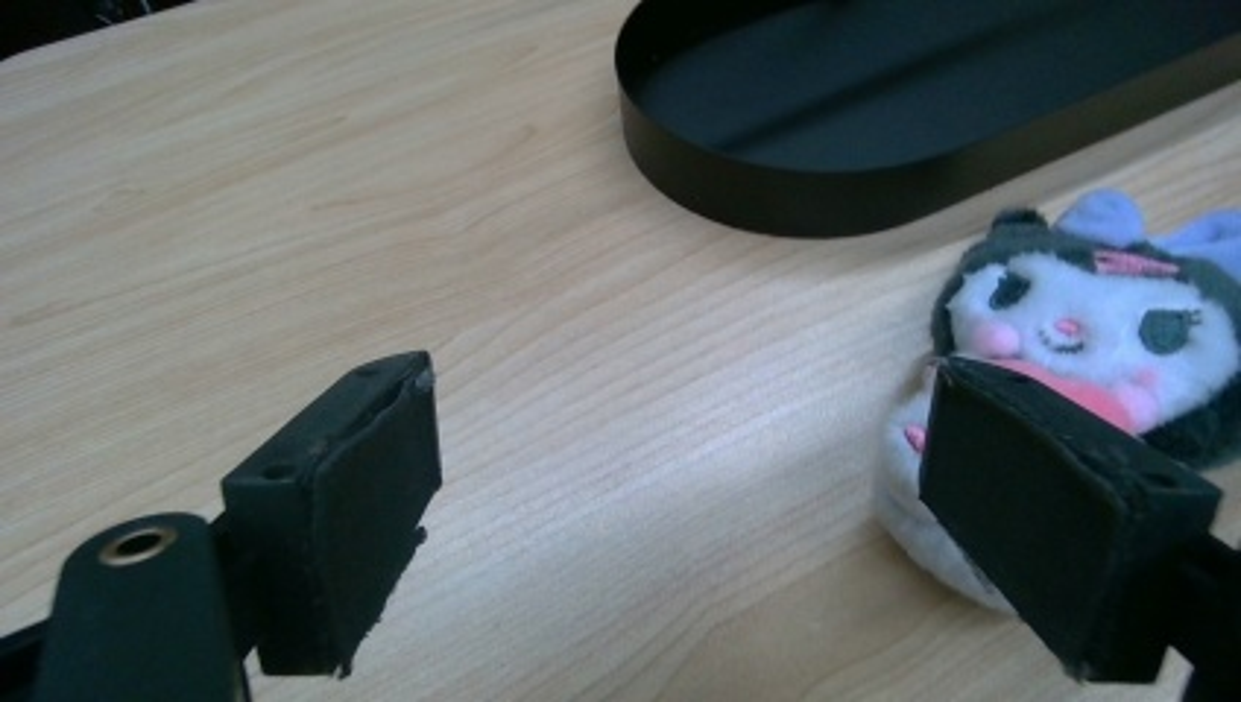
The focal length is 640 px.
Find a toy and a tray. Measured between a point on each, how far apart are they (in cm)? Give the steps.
Toy: pixel (1084, 331), depth ≈ 13.9 cm
Tray: pixel (908, 118), depth ≈ 25.9 cm
Gap in the image plane ≈ 9.2 cm
Depth gap = 25.9 - 13.9 = 12.0 cm
Total distance = sqrt(gap in the image plane^2 + depth gap^2) = sqrt(9.2^2 + 12.0^2) = 15.1 cm
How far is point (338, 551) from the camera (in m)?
0.069
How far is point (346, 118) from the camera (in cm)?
30.2
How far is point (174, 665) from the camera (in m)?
0.048
